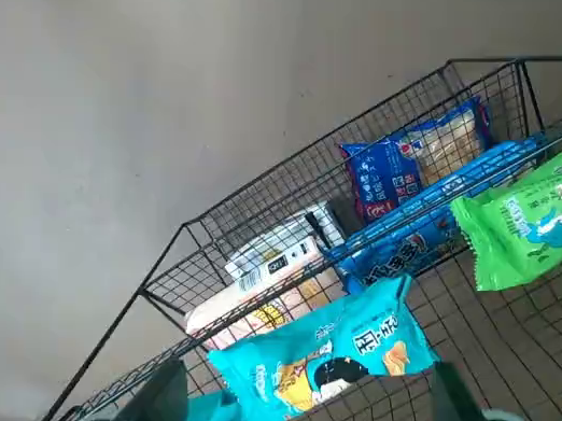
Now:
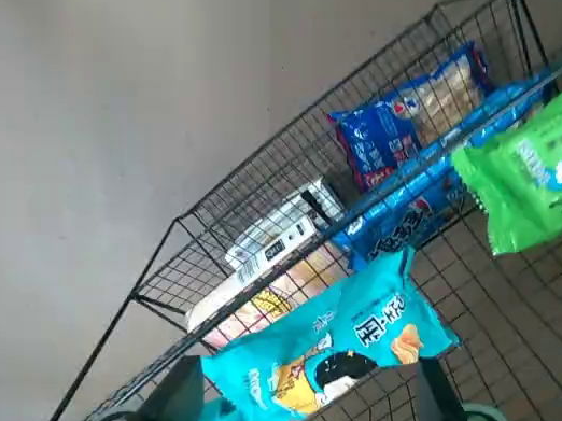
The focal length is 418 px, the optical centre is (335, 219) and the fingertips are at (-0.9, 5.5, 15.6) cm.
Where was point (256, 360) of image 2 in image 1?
[263, 357]
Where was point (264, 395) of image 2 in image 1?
[267, 388]
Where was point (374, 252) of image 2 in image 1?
[368, 277]
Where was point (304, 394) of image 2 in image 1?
[302, 391]
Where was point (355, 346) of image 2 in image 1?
[352, 354]
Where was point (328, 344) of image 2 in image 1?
[329, 349]
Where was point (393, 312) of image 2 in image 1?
[388, 329]
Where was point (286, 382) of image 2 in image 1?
[289, 379]
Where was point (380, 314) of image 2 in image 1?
[377, 329]
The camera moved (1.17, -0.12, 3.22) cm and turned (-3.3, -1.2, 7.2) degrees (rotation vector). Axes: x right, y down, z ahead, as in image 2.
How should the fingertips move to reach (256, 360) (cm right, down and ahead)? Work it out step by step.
In image 1: (263, 357)
Lens distortion: small
With the camera's turn undone = (263, 357) rotated by (3.3, 1.2, -7.2) degrees = (289, 338)
Disparity in x = 289 - 256 = 33 px
Pixels from centre = 289 - 335 = -46 px
Depth = (focal length * move right - pixels from centre * move ahead) / disparity = (418 * 1.17 - (-46) * 3.22) / 33 = (489.06 - (-148.12)) / 33 = 637.18 / 33 = 19.3 cm
Right of the camera = (x - centre x) * depth / focal length = (256 - 335) * 19.3 / 418 = -3.6 cm
Down from the camera = (y - centre y) * depth / focal length = (360 - 219) * 19.3 / 418 = 6.5 cm
Offset = (right, down, depth) - fingertips = (-3.6, 6.5, 19.3) - (-0.9, 5.5, 15.6) = (-2.7, 1.0, 3.7) cm
Is that point where the fingertips would close? no
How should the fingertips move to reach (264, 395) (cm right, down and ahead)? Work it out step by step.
In image 1: (267, 388)
Lens distortion: small
With the camera's turn undone = (267, 388) rotated by (3.3, 1.2, -7.2) degrees = (297, 367)
Disparity in x = 297 - 264 = 33 px
Pixels from centre = 297 - 335 = -38 px
Depth = (focal length * move right - pixels from centre * move ahead) / disparity = (418 * 1.17 - (-38) * 3.22) / 33 = (489.06 - (-122.36)) / 33 = 611.42 / 33 = 18.5 cm
Right of the camera = (x - centre x) * depth / focal length = (264 - 335) * 18.5 / 418 = -3.1 cm
Down from the camera = (y - centre y) * depth / focal length = (395 - 219) * 18.5 / 418 = 7.8 cm
Offset = (right, down, depth) - fingertips = (-3.1, 7.8, 18.5) - (-0.9, 5.5, 15.6) = (-2.2, 2.3, 2.9) cm
Is that point where the fingertips would close? no
